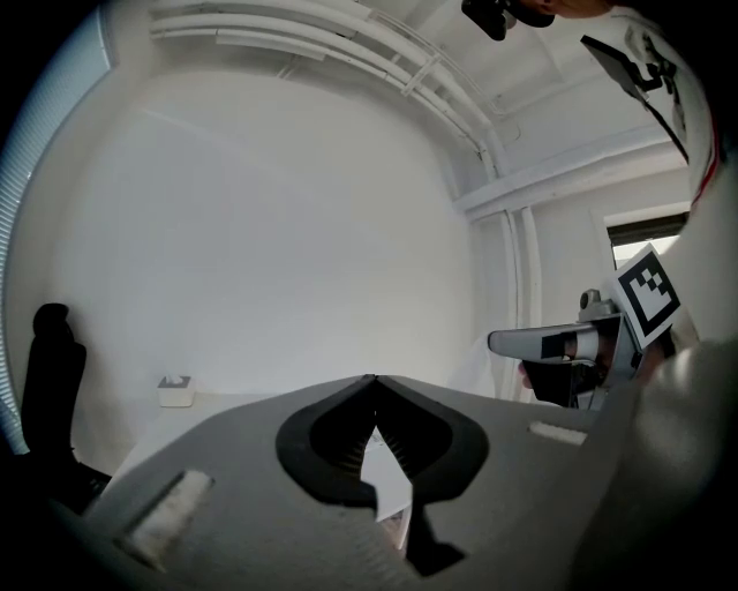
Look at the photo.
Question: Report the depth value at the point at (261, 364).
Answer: 59.6cm

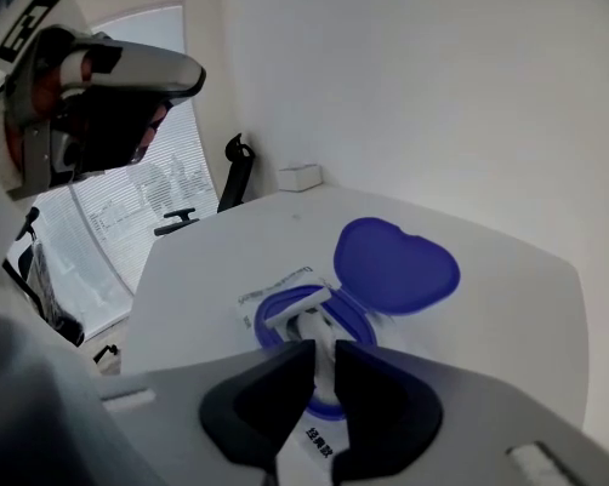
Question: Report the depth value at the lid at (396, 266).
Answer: 12.7cm

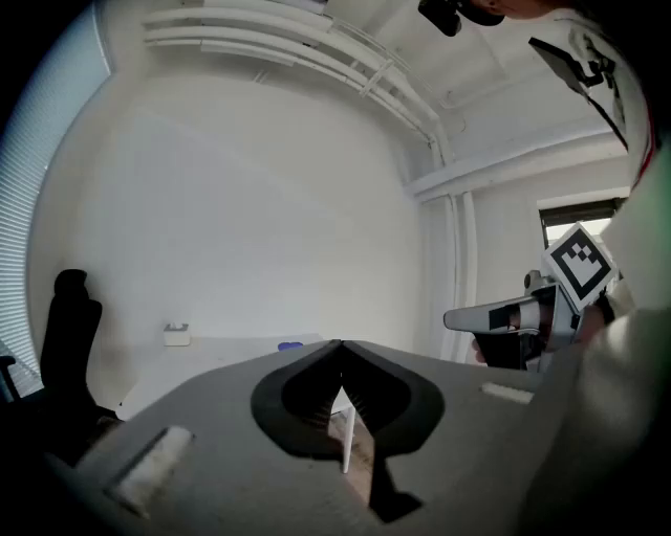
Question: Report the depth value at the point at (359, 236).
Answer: 113.7cm

